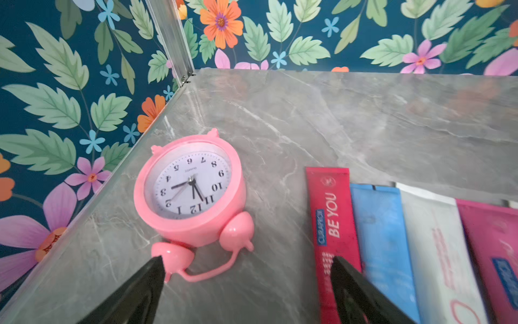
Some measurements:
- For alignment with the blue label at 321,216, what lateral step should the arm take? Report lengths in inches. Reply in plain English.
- Measured sideways from the fingers, the position of the blue label at 321,216 is 2.5 inches right.
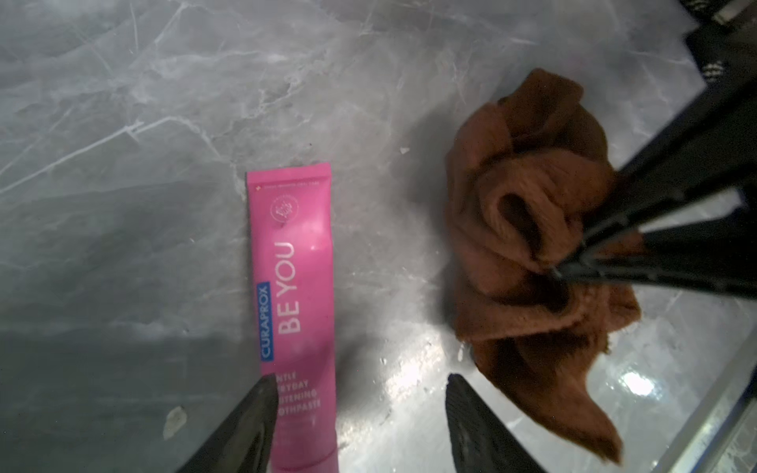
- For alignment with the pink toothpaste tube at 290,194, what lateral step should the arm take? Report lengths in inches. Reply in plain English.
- Measured sideways from the fingers, the position of the pink toothpaste tube at 290,194 is 1.5 inches left.
